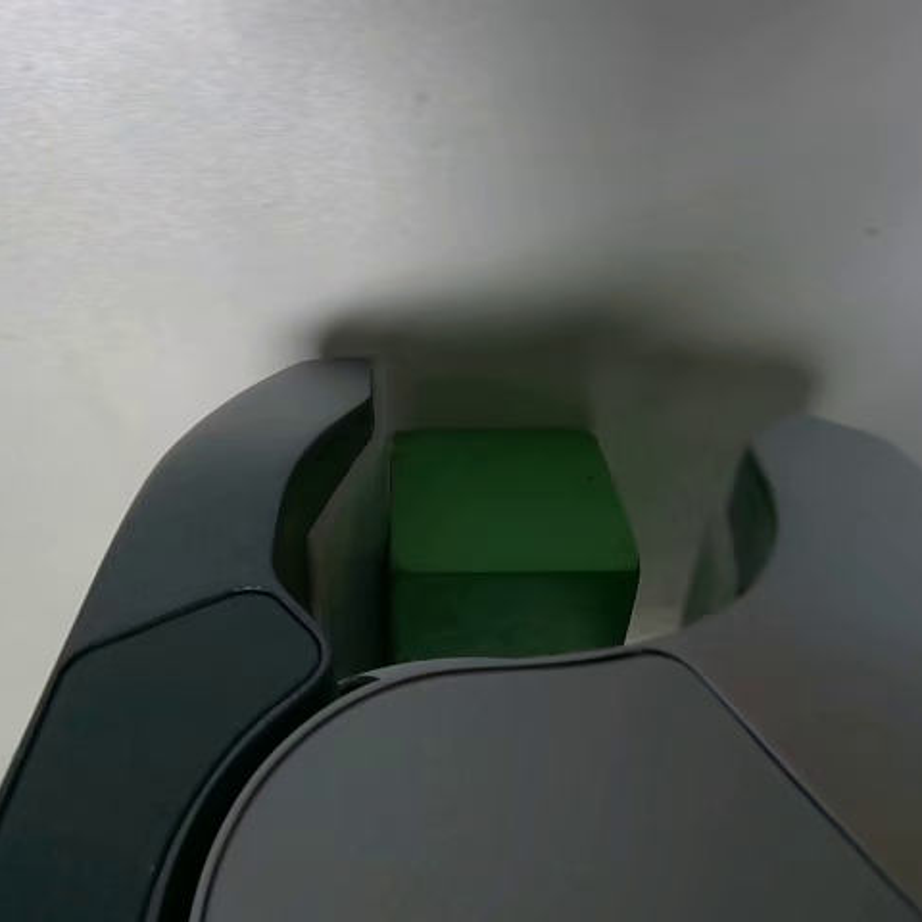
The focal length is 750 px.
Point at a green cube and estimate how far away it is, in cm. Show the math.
Location: (511, 542)
Edge pixels: (390, 547), (632, 541)
Apparent span = sqrt((632 - 390)^2 + (547 - 541)^2) = 242 px
Real span: about 3.6 cm
Depth = focal length * real span / apparent span = 750 * 3.6 / 242 = 11.2 cm
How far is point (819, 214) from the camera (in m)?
0.110
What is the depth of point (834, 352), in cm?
12.4
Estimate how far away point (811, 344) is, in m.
0.123
